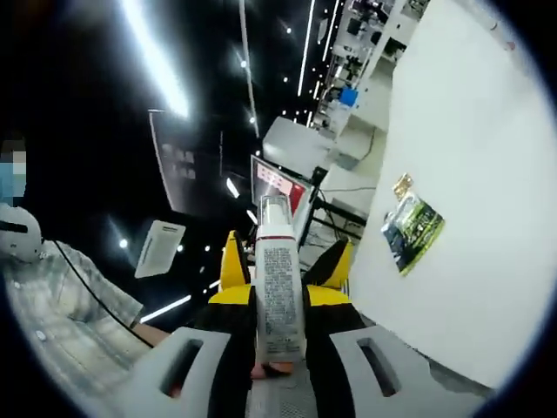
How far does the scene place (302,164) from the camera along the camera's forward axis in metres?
4.892

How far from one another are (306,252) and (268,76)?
152.99 inches

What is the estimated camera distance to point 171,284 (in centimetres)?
322.0

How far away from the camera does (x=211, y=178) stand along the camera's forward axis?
730mm

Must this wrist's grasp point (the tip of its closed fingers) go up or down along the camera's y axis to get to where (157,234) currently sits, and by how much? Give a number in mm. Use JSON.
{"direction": "down", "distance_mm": 341}

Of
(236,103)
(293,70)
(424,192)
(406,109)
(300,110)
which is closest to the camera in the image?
(424,192)

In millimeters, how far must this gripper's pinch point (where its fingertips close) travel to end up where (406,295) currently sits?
210

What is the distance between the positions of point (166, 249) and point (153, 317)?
197.8cm

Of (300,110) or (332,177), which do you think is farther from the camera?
(300,110)

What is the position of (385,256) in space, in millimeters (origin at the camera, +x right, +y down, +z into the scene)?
(215, 102, 320)

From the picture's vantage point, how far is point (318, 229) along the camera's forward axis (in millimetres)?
1844

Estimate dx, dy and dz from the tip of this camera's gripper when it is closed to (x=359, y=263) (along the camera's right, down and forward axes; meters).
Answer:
(0.191, 0.092, 0.299)

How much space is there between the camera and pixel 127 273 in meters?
1.868

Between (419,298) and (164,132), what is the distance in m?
0.856

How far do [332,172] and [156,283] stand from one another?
3525 millimetres

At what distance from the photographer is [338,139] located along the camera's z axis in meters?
3.469

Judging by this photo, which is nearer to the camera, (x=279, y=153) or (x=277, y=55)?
(x=277, y=55)

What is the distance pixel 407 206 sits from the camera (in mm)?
310

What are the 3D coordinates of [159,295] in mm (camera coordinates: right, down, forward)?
(-2459, 1835, 2853)

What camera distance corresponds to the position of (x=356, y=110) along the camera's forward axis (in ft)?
8.252

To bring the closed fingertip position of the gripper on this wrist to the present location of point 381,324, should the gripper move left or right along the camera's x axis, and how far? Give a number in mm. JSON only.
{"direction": "right", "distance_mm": 153}

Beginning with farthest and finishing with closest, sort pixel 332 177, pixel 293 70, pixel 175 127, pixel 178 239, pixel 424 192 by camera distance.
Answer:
1. pixel 293 70
2. pixel 178 239
3. pixel 332 177
4. pixel 175 127
5. pixel 424 192

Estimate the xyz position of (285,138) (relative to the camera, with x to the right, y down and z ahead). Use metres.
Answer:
(0.161, -1.821, 4.781)

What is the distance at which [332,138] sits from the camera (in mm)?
3768

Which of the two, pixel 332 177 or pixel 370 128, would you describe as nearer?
pixel 332 177

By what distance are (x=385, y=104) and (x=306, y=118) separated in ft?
12.082

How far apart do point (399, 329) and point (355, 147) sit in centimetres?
376.5
